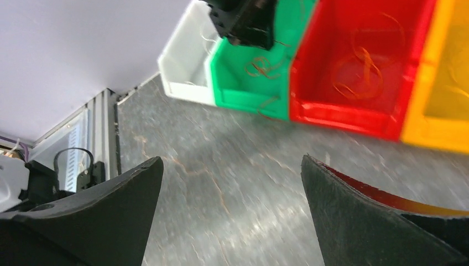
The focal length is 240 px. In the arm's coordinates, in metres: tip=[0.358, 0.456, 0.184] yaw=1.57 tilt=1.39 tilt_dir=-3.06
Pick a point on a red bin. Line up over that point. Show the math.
Red bin: at (355, 64)
Going straight down, the gripper lands at: (291, 208)
Gap right in the picture ≈ 0.112 m
Gap up in the picture ≈ 0.178 m
Picture right, in the arm's axes = (cos(yaw), sin(yaw)) = (cos(1.57), sin(1.57)) = (0.001, 1.000)
Picture up, in the arm's axes = (-sin(yaw), cos(yaw)) = (-1.000, 0.001)
Move = gap right × picture right + gap up × picture up = 0.112 × (0.001, 1.000) + 0.178 × (-1.000, 0.001) = (-0.178, 0.112) m
New position = tip + move = (0.358, 0.456) + (-0.178, 0.112) = (0.180, 0.568) m
Distance to move = √((-0.178)² + 0.112²) = 0.210 m
Already lined up (within 0.02 m)? 0.210 ≥ 0.02, so no
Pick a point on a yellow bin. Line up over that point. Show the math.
Yellow bin: at (435, 129)
Going straight down, the gripper lands at: (291, 208)
Gap right in the picture ≈ 0.149 m
Gap up in the picture ≈ 0.048 m
Picture right, in the arm's axes = (cos(yaw), sin(yaw)) = (cos(1.57), sin(1.57)) = (0.001, 1.000)
Picture up, in the arm's axes = (-sin(yaw), cos(yaw)) = (-1.000, 0.001)
Move = gap right × picture right + gap up × picture up = 0.149 × (0.001, 1.000) + 0.048 × (-1.000, 0.001) = (-0.048, 0.149) m
New position = tip + move = (0.358, 0.456) + (-0.048, 0.149) = (0.310, 0.605) m
Distance to move = √((-0.048)² + 0.149²) = 0.157 m
Already lined up (within 0.02 m)? 0.157 ≥ 0.02, so no
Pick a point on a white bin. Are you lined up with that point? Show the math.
White bin: at (194, 38)
Going straight down, the gripper lands at: (291, 208)
Gap right in the picture ≈ -0.136 m
Gap up in the picture ≈ 0.314 m
Picture right, in the arm's axes = (cos(yaw), sin(yaw)) = (cos(1.57), sin(1.57)) = (0.001, 1.000)
Picture up, in the arm's axes = (-sin(yaw), cos(yaw)) = (-1.000, 0.001)
Move = gap right × picture right + gap up × picture up = -0.136 × (0.001, 1.000) + 0.314 × (-1.000, 0.001) = (-0.314, -0.136) m
New position = tip + move = (0.358, 0.456) + (-0.314, -0.136) = (0.044, 0.320) m
Distance to move = √((-0.314)² + (-0.136)²) = 0.342 m
Lined up (within 0.02 m)? 0.342 ≥ 0.02, so no
